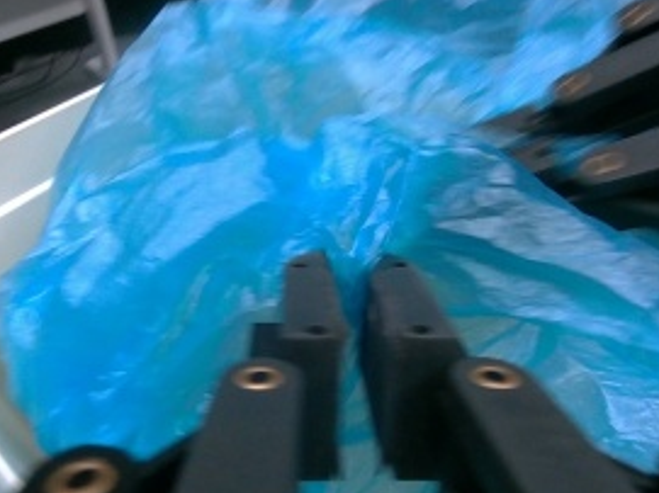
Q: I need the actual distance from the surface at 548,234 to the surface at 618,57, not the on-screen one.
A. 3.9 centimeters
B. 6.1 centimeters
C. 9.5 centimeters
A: A
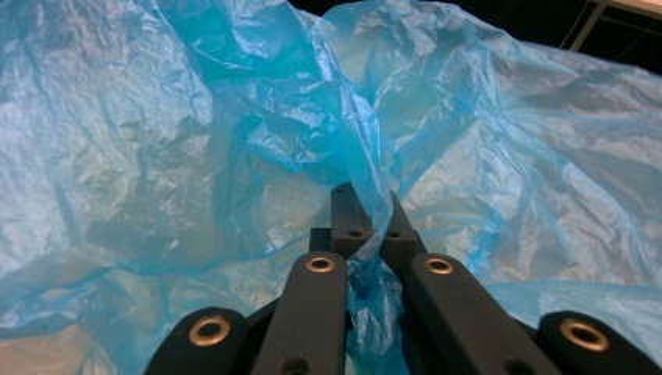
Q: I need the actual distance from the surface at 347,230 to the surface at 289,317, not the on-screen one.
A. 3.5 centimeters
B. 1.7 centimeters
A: A
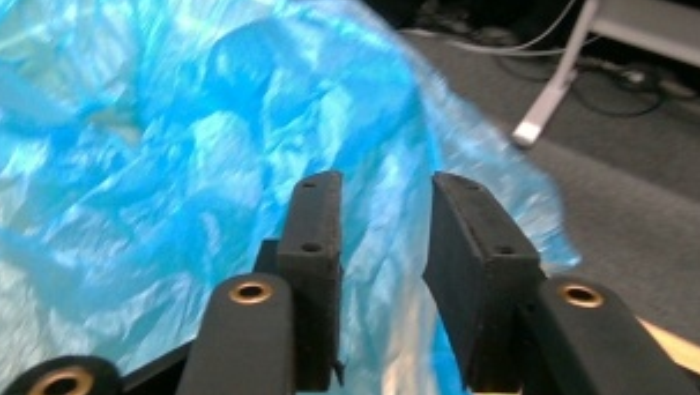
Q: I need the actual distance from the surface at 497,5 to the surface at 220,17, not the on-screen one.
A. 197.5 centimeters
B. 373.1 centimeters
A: A
